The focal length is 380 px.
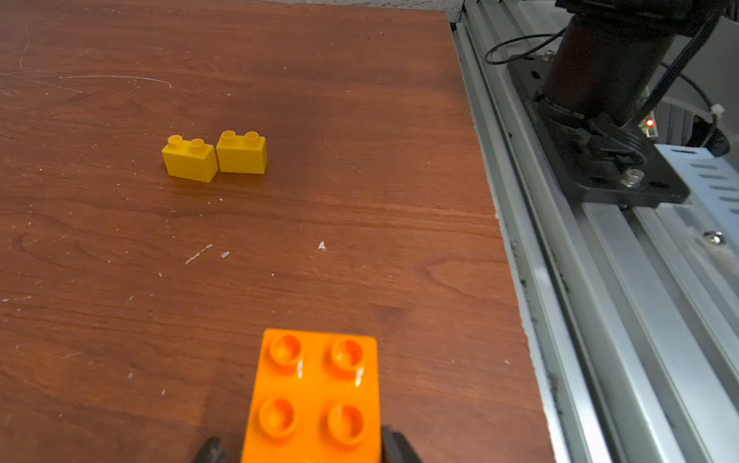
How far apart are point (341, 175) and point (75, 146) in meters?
0.200

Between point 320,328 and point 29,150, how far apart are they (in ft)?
0.838

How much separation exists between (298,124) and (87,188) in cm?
15.8

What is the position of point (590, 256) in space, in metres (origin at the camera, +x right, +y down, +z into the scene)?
(0.118, 0.013, 0.231)

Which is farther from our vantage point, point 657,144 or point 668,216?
point 657,144

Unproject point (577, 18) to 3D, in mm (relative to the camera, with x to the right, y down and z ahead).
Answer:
(140, -138, 289)

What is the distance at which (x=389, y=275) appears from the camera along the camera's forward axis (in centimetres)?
20.5

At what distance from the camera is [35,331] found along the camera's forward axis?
0.509 ft

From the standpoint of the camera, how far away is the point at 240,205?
0.227m

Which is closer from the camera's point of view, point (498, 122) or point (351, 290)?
point (351, 290)

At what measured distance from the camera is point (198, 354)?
160mm

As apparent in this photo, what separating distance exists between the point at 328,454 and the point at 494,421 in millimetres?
102

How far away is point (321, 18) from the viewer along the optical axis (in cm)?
45.7

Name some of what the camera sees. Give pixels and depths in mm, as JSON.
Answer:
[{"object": "half-built carrot", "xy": [313, 444], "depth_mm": 84}]

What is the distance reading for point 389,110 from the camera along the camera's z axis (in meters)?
0.323

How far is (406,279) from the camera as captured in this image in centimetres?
20.5

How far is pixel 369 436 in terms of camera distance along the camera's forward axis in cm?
8.7

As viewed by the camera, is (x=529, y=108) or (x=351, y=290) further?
(x=529, y=108)
